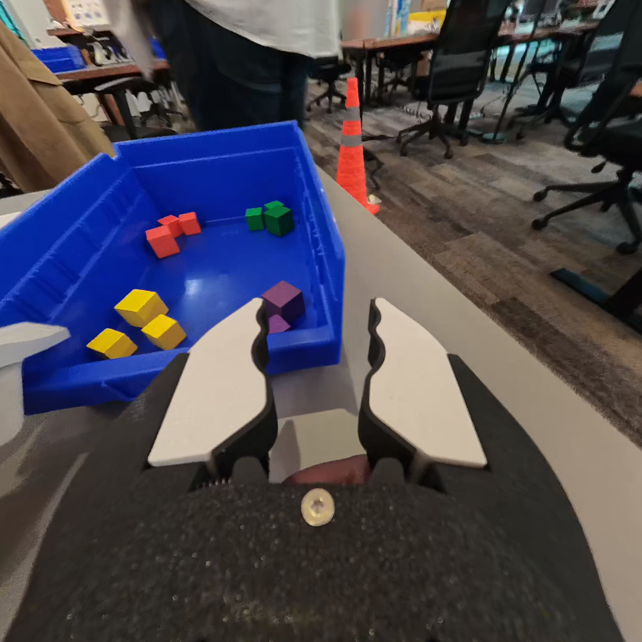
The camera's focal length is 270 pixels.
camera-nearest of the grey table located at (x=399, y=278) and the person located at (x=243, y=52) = the grey table
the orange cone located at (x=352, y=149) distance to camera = 151.8 cm
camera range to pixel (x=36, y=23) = 336.2 cm
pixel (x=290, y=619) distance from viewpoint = 3.8 cm
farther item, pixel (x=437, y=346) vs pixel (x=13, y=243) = pixel (x=13, y=243)
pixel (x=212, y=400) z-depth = 7.4 cm
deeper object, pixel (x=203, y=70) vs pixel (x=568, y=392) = pixel (x=203, y=70)
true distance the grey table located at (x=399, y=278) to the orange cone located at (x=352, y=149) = 155.4 cm
